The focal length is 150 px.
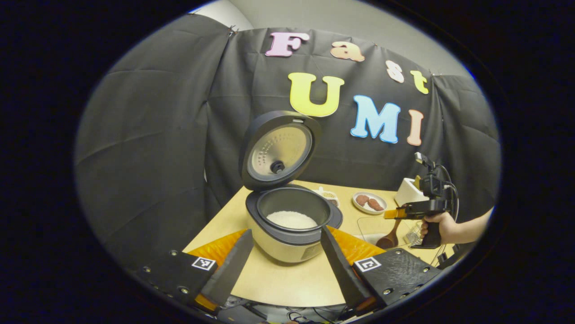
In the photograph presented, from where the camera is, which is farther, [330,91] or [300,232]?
[330,91]

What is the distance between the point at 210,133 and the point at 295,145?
0.72 metres

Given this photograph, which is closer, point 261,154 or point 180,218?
point 261,154

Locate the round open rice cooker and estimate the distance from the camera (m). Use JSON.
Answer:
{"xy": [292, 221], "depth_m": 0.491}

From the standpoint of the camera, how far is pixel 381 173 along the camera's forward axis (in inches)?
35.54

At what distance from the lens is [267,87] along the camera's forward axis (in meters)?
0.79

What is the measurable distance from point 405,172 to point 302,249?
1103 millimetres

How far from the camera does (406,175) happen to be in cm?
88.7

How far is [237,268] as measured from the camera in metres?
0.08

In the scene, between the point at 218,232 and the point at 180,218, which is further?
the point at 180,218

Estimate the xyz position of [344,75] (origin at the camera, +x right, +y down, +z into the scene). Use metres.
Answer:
(0.372, -0.673, 0.716)

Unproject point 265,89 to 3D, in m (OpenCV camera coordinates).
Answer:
(-0.145, -0.559, 0.797)

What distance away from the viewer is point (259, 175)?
43.9cm

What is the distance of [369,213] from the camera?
2.038ft

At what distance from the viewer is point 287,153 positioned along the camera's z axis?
0.47 metres

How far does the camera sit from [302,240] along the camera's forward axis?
0.30m

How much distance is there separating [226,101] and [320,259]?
3.534 feet

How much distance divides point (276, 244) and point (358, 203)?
0.58 metres
